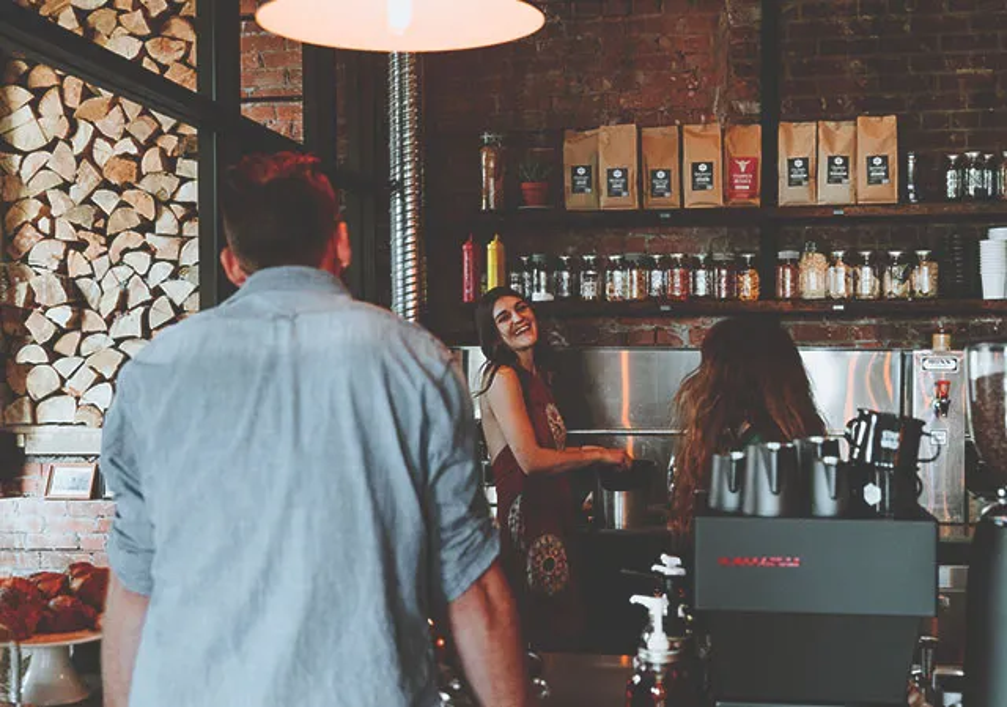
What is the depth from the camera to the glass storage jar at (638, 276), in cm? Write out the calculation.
Edge pixels: (637, 253), (637, 300)
Real size parallel to the image plane ≈ 22.0 cm
Size in pixels = 300 − 253 = 47 px
Focal length ≈ 1180 px
Depth = focal length × real size / size in pixels = 1180 × 22.0 / 47 = 552.3 cm
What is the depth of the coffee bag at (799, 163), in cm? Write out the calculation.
Edge pixels: (796, 122), (796, 206)
Real size parallel to the image plane ≈ 38.0 cm
Size in pixels = 206 − 122 = 84 px
Depth = focal length × real size / size in pixels = 1180 × 38.0 / 84 = 533.8 cm
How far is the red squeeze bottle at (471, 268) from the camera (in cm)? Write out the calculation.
Edge pixels: (469, 234), (470, 303)
Real size parallel to the image plane ≈ 32.1 cm
Size in pixels = √((470 − 469)² + (303 − 234)²) = 69 px
Depth = focal length × real size / size in pixels = 1180 × 32.1 / 69 = 549.0 cm
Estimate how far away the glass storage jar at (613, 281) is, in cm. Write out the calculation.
Edge pixels: (615, 254), (615, 301)
Real size parallel to the image plane ≈ 21.9 cm
Size in pixels = 301 − 254 = 47 px
Depth = focal length × real size / size in pixels = 1180 × 21.9 / 47 = 549.8 cm
